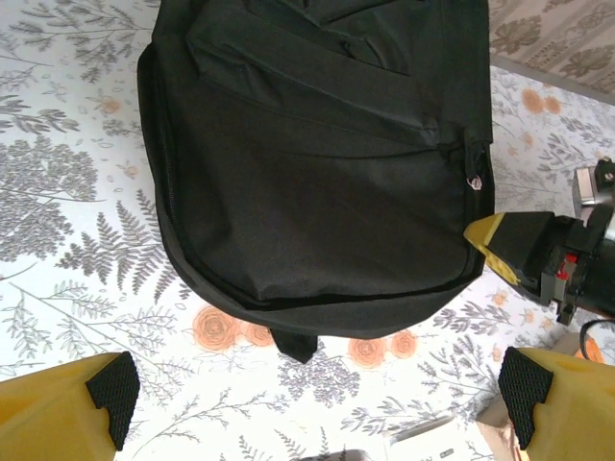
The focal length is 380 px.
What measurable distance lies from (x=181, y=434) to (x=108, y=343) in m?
0.09

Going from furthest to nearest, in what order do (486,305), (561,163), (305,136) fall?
1. (561,163)
2. (486,305)
3. (305,136)

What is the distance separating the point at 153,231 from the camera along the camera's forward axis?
330mm

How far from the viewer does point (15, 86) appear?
12.65 inches

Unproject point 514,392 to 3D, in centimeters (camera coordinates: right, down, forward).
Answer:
(4.9, 3.9, 8.9)

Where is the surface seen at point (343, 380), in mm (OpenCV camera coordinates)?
(31, 142, 353)

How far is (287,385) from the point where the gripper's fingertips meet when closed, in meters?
0.27

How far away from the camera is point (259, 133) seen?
10.91 inches

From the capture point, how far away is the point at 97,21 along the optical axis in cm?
35.8

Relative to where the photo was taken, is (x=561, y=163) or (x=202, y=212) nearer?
(x=202, y=212)

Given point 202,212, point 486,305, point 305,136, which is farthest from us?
point 486,305

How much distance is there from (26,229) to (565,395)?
0.36 m

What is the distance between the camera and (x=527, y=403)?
0.08 metres

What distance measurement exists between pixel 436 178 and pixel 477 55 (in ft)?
0.49

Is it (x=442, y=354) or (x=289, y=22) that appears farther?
(x=442, y=354)

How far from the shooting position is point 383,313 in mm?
283

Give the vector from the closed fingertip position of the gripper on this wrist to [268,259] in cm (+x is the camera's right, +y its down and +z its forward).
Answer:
(-2.9, -1.6, 15.0)

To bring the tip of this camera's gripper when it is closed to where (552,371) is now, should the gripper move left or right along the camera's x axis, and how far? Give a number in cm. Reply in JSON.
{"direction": "right", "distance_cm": 4.8}

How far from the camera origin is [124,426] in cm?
9.0

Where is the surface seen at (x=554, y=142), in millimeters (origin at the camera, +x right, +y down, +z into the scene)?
(352, -128, 534)

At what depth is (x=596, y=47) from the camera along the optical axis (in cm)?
54.1

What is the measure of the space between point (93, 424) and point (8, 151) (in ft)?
1.07

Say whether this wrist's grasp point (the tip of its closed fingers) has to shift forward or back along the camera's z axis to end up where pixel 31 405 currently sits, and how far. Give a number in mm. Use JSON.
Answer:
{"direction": "back", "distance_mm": 25}

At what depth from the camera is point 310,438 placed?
0.33 meters

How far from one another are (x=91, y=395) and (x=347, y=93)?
0.946 feet

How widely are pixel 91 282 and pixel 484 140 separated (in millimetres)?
380
